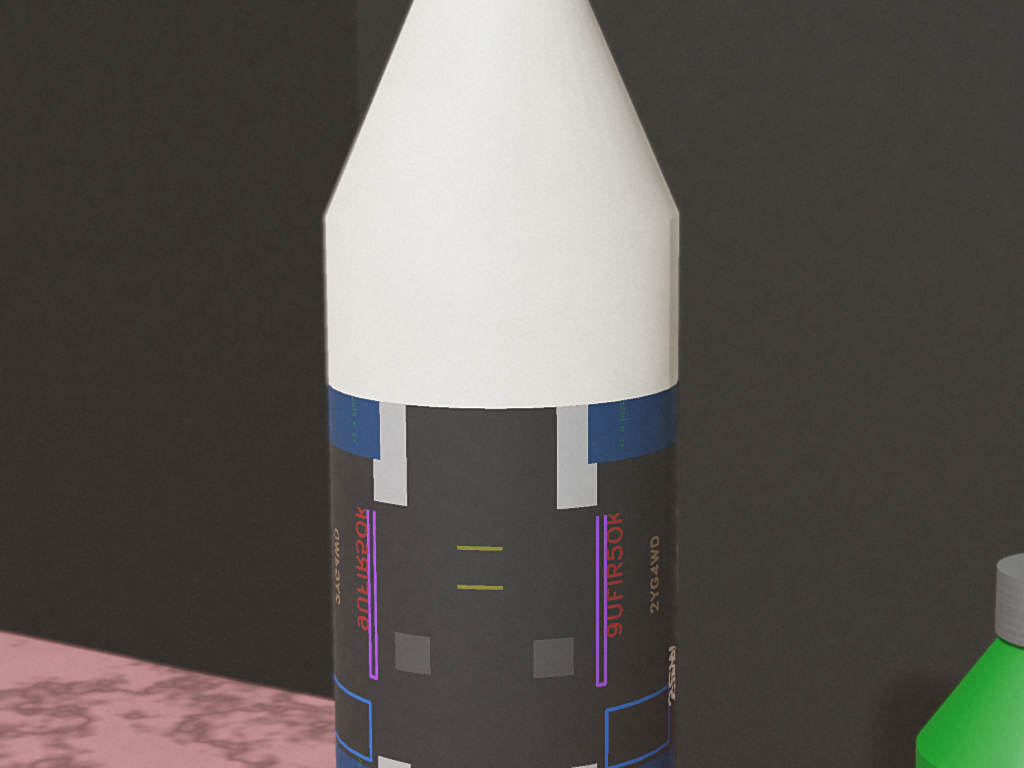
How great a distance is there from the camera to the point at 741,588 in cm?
100.8

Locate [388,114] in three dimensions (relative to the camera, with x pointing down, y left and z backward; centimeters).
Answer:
(-5.6, 2.6, -46.2)

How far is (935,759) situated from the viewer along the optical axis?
0.435 m

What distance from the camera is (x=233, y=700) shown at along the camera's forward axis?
75.9cm

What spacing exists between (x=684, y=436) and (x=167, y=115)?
2294mm

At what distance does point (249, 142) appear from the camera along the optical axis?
3158 mm

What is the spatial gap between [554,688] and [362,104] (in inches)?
26.19

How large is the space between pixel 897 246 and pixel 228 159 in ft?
7.603

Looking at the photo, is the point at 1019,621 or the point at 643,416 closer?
the point at 1019,621

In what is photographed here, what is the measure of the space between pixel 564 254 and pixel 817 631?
0.572 metres

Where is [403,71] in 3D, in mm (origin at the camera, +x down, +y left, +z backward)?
(-65, 22, -463)

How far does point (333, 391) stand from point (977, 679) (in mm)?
146

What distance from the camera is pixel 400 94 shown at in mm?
461

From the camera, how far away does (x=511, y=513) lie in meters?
0.454

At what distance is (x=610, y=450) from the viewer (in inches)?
18.05

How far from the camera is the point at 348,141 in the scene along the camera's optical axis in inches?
122.23

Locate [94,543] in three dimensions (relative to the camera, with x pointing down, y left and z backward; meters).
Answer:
(0.239, 0.626, -3.351)

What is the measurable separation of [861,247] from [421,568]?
52.8cm

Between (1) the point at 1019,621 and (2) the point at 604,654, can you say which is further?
(2) the point at 604,654

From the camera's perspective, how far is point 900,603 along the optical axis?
3.163 feet
